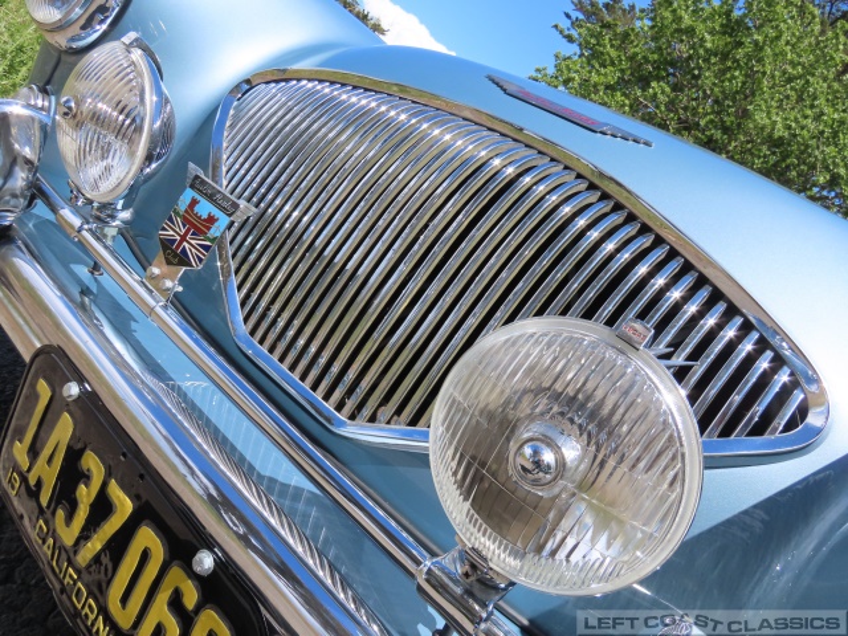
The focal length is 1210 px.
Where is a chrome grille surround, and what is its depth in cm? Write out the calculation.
Pixel: (467, 261)
Edges: (217, 182), (816, 378)
Apparent size = √((816 − 217)² + (378 − 182)²) = 630 px
Actual size ≈ 55.5 cm
Depth = focal length × actual size ÷ apparent size = 1210 × 55.5 ÷ 630 = 106.6 cm
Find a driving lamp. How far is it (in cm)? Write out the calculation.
Pixel: (566, 456)
Edges: (476, 345), (656, 567)
Apparent size = √((656 − 476)² + (567 − 345)²) = 286 px
Actual size ≈ 18.7 cm
Depth = focal length × actual size ÷ apparent size = 1210 × 18.7 ÷ 286 = 79.1 cm
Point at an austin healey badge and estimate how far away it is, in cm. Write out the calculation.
Pixel: (192, 229)
Edges: (155, 288), (220, 188)
Apparent size = √((220 − 155)² + (288 − 188)²) = 119 px
Actual size ≈ 10.6 cm
Depth = focal length × actual size ÷ apparent size = 1210 × 10.6 ÷ 119 = 107.8 cm
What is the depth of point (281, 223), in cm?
116.3
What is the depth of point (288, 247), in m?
1.142
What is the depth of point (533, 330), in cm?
80.7
